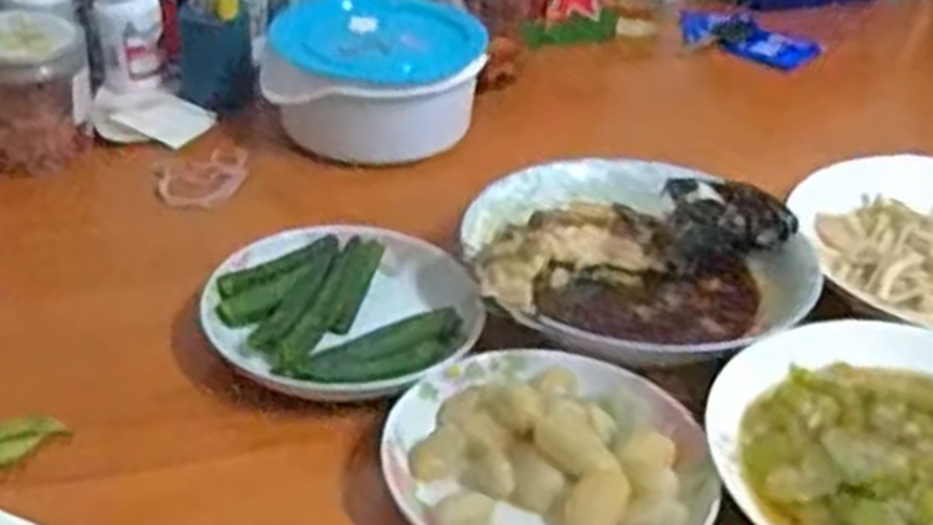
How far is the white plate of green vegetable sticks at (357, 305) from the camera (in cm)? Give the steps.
Edges: (196, 315), (484, 315)
Physical size ≈ 16.2 cm
Size in pixels = 484 - 196 = 288 px
Focal length ≈ 1160 px
Depth = focal length · physical size / size in pixels = 1160 · 16.2 / 288 = 65.2 cm
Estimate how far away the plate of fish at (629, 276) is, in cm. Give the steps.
Edges: (465, 262), (819, 262)
Physical size ≈ 20.7 cm
Size in pixels = 819 - 465 = 354 px
Depth = focal length · physical size / size in pixels = 1160 · 20.7 / 354 = 67.8 cm
